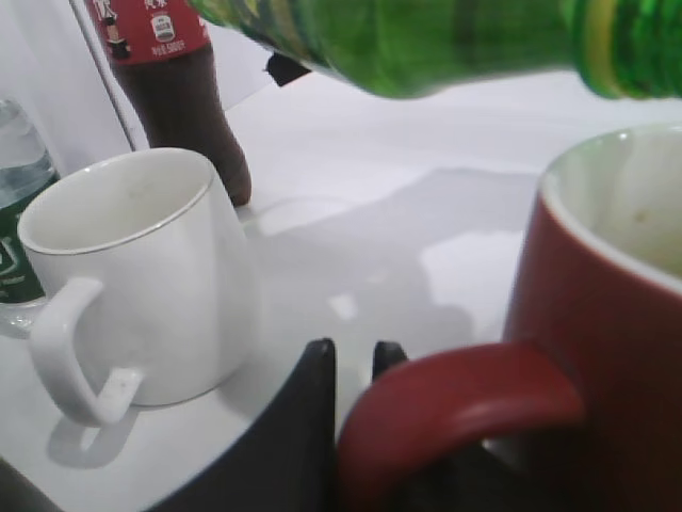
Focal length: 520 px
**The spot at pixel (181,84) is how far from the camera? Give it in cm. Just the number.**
28.2

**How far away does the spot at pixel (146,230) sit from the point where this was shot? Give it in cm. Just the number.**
18.5

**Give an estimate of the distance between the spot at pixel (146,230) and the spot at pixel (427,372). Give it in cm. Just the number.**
13.9

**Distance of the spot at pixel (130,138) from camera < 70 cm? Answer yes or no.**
yes

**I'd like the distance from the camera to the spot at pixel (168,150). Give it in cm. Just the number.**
23.7

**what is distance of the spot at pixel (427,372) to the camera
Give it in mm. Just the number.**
74

